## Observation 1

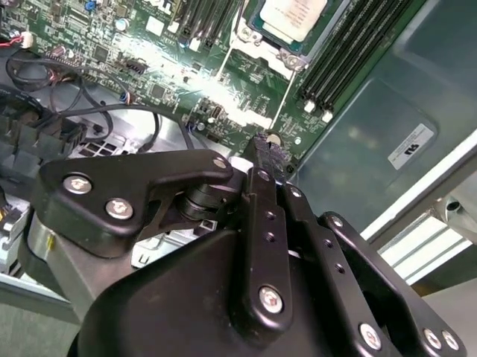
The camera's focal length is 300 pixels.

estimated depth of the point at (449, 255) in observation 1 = 429 millimeters
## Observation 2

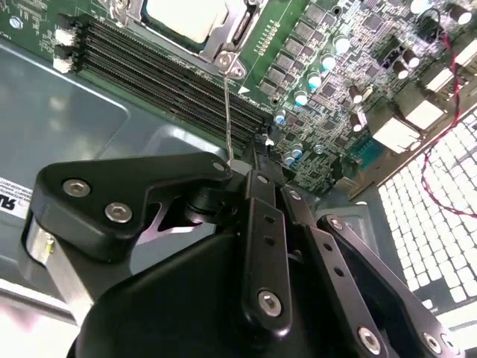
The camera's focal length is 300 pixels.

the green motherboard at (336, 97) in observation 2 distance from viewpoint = 200 millimeters
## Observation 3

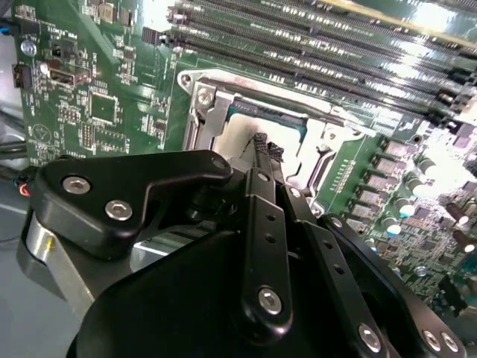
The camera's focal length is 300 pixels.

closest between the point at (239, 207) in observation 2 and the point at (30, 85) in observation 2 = the point at (239, 207) in observation 2
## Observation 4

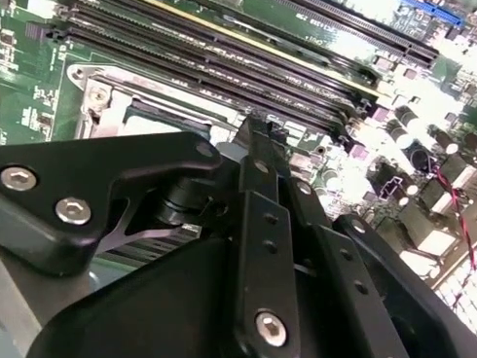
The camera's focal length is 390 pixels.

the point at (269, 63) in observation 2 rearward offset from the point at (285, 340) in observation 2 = 128 millimeters
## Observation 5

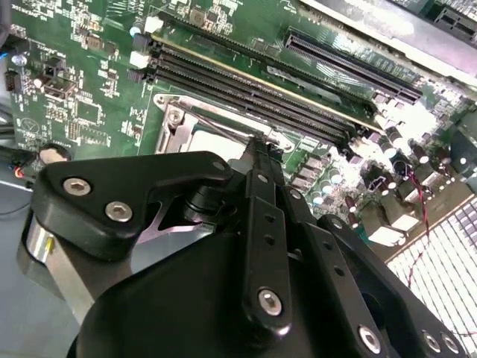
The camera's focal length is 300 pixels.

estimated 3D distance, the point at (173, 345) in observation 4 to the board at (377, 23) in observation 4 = 153 millimeters
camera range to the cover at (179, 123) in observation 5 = 202 millimeters
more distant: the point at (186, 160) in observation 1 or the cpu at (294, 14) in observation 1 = the cpu at (294, 14) in observation 1
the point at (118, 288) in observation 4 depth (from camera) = 66 millimeters
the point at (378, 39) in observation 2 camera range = 173 millimeters
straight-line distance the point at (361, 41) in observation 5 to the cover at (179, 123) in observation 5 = 131 millimeters
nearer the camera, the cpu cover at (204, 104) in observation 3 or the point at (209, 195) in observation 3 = the point at (209, 195) in observation 3
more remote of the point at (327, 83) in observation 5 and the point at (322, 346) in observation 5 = the point at (327, 83) in observation 5
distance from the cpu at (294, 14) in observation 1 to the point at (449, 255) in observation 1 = 411 millimeters
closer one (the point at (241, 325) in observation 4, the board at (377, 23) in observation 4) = the point at (241, 325) in observation 4
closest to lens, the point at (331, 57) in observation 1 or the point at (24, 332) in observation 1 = the point at (331, 57) in observation 1
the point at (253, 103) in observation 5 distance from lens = 194 millimeters
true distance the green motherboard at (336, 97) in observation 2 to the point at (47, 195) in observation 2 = 183 millimeters
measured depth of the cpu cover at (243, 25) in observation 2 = 175 millimeters
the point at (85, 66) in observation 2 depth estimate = 207 millimeters
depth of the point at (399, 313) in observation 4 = 99 millimeters
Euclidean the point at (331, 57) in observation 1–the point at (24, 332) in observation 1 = 3180 millimeters
